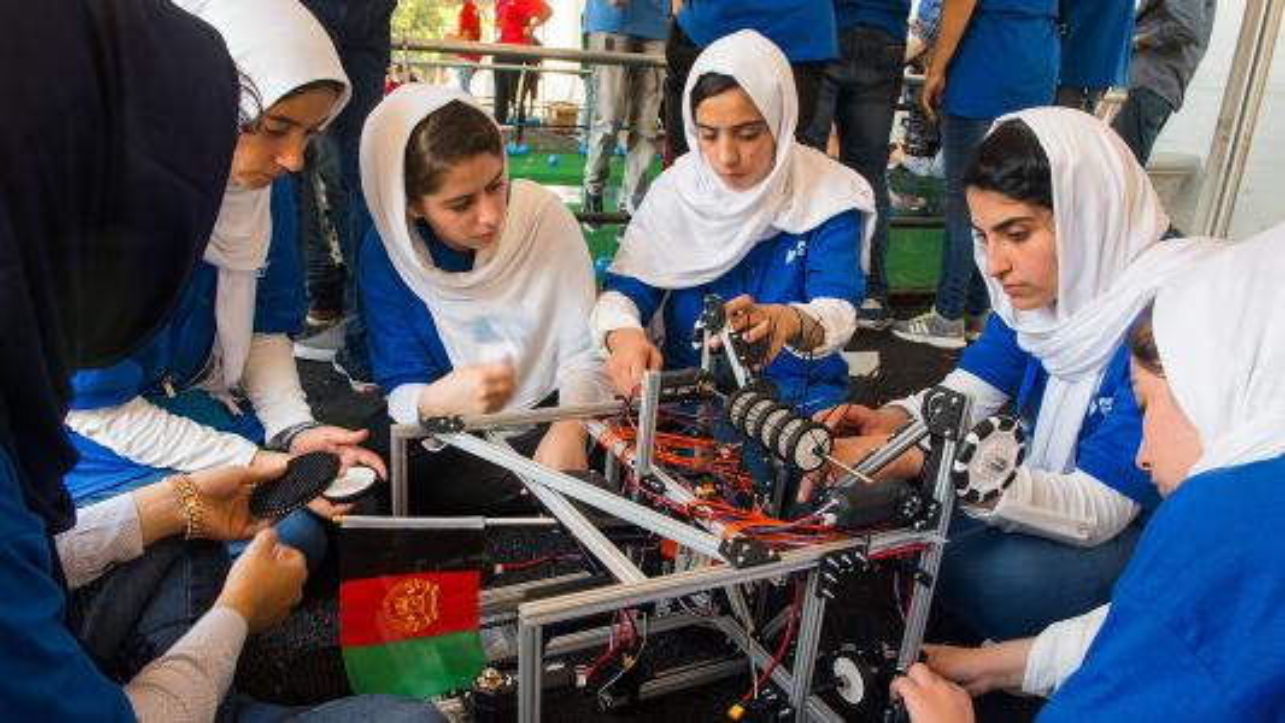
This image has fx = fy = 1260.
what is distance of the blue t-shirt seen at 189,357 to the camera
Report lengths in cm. Approximately 193.0 cm.
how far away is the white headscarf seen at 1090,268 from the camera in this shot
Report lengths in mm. 1821 mm from the camera.
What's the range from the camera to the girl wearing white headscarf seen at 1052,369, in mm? Roughly 1898 mm.
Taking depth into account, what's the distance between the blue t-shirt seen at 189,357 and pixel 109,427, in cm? It comes to 17.5 cm.
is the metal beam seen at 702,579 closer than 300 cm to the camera yes
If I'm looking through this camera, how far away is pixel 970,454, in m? Pixel 970,454 sits about 1.497 m away.
